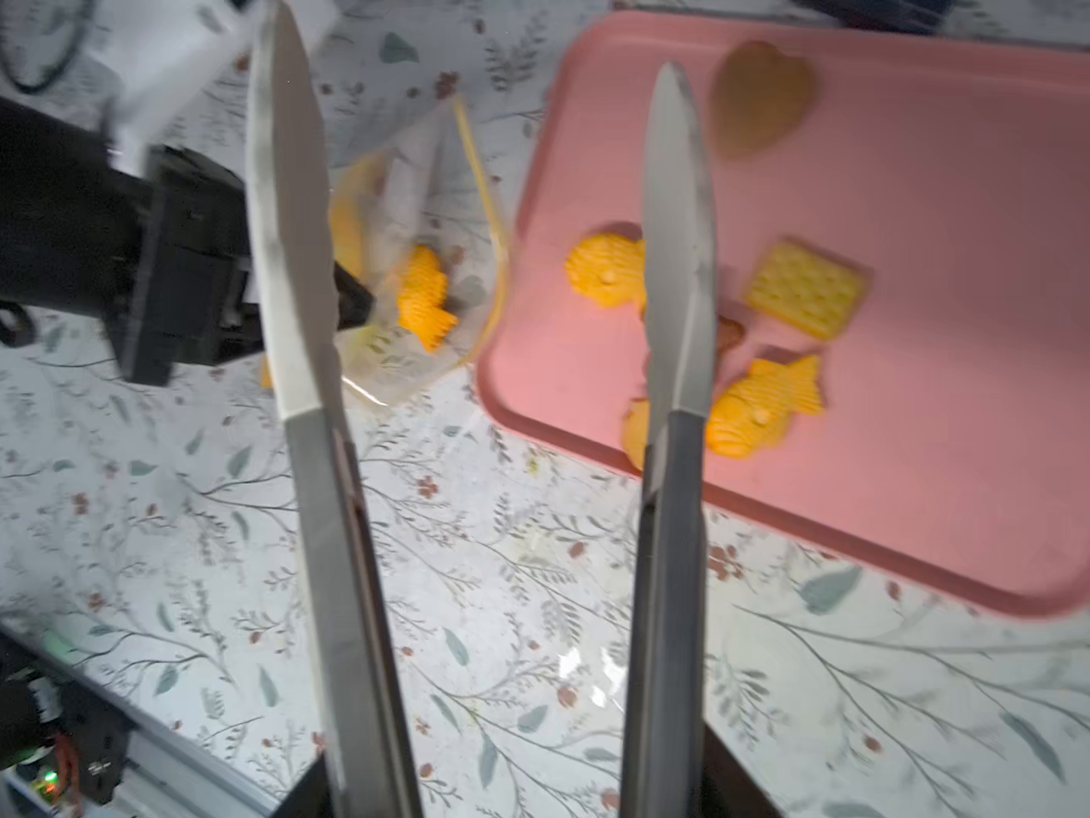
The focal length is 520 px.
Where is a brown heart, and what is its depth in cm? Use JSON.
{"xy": [764, 96], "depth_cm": 25.5}
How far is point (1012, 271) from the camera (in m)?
0.230
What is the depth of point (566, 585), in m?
0.299
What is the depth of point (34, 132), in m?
0.160
